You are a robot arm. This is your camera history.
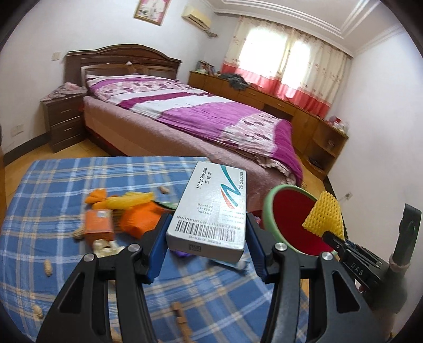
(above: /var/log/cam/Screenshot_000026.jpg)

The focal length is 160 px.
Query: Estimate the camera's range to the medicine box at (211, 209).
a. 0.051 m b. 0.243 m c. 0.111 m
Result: c. 0.111 m
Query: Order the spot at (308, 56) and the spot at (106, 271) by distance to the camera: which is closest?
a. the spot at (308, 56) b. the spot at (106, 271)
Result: b. the spot at (106, 271)
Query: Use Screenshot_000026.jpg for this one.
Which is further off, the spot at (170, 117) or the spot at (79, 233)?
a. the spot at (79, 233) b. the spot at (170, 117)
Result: b. the spot at (170, 117)
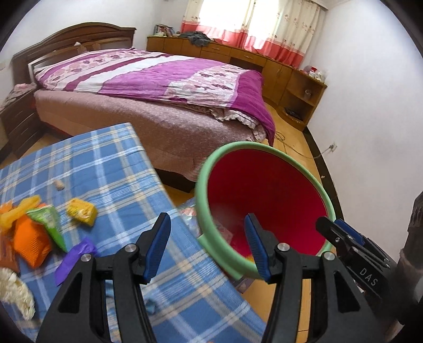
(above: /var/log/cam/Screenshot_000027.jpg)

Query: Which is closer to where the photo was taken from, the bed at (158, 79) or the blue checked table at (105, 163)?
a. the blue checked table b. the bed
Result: a. the blue checked table
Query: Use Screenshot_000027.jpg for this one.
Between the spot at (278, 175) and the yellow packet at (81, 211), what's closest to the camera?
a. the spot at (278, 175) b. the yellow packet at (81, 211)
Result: b. the yellow packet at (81, 211)
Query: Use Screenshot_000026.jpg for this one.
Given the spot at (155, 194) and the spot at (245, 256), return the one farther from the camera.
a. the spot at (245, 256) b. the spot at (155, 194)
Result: b. the spot at (155, 194)
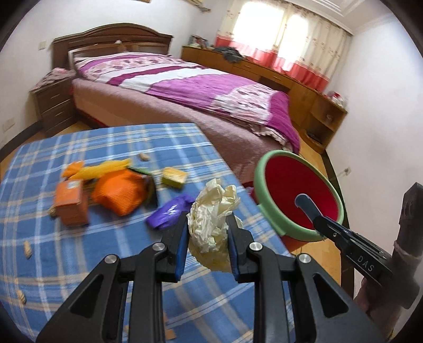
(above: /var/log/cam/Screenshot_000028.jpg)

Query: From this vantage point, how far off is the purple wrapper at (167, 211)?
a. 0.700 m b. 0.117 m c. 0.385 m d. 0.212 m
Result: d. 0.212 m
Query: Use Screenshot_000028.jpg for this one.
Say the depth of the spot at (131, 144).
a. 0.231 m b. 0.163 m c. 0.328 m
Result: c. 0.328 m
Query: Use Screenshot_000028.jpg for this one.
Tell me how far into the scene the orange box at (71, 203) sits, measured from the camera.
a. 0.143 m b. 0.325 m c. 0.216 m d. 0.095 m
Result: a. 0.143 m
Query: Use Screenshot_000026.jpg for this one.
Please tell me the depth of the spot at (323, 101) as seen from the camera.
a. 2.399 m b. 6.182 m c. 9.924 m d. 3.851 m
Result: a. 2.399 m
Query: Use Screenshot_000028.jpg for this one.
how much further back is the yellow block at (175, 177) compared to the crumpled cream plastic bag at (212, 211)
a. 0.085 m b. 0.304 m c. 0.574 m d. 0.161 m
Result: d. 0.161 m
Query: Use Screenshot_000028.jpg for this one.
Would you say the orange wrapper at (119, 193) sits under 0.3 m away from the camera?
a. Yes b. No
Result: a. Yes
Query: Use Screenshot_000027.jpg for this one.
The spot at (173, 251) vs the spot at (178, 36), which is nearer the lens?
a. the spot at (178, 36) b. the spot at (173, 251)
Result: b. the spot at (173, 251)
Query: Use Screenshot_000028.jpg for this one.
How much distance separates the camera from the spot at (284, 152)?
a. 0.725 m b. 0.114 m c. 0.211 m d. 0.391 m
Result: d. 0.391 m
